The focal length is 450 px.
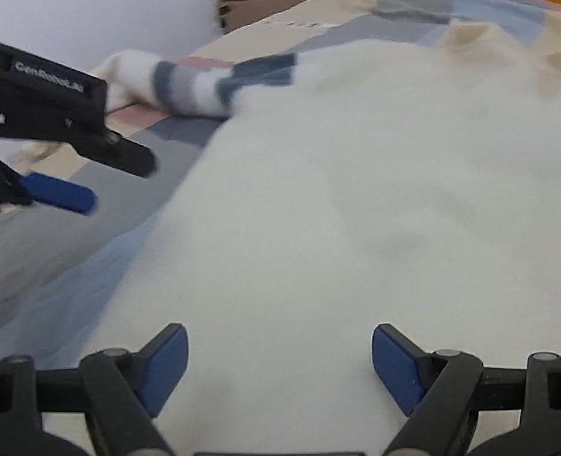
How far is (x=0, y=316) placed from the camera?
1.057 ft

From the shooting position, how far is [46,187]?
0.245 m

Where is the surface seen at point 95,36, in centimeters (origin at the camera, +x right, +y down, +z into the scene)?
(-54.5, -56.3, 115.1)

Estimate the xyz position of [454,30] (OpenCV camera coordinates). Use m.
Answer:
(0.228, -0.260, 0.516)

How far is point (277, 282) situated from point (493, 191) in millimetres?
161

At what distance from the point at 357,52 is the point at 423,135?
0.205 meters

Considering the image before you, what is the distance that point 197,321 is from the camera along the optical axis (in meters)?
0.253

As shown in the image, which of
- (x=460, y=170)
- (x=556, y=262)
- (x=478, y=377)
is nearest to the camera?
(x=478, y=377)

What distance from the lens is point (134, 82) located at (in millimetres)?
572

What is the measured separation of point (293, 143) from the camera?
1.283ft

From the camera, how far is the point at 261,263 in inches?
11.05

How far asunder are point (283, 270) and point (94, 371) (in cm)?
19.4

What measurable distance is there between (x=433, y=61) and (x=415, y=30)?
22.1 cm

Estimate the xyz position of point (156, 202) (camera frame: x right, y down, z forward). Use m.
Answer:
(-0.114, -0.023, 0.402)

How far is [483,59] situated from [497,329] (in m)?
0.398

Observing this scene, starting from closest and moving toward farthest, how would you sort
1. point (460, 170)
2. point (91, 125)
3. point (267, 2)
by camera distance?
point (91, 125)
point (460, 170)
point (267, 2)

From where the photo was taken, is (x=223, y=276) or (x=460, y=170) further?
(x=460, y=170)

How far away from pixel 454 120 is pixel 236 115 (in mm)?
218

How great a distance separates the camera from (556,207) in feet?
0.838

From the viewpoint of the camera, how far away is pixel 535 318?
19.6 cm

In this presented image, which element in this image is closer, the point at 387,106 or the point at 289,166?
the point at 289,166

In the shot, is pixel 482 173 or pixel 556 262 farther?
pixel 482 173

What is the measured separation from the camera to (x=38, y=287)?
1.121 ft
